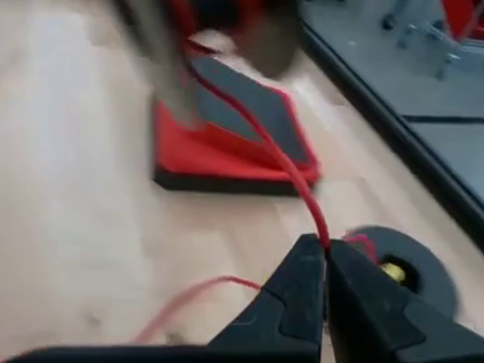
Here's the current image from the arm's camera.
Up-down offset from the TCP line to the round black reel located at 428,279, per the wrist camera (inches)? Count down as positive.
2.8
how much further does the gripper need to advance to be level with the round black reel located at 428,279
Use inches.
3.8
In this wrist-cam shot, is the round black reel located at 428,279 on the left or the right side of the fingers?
right
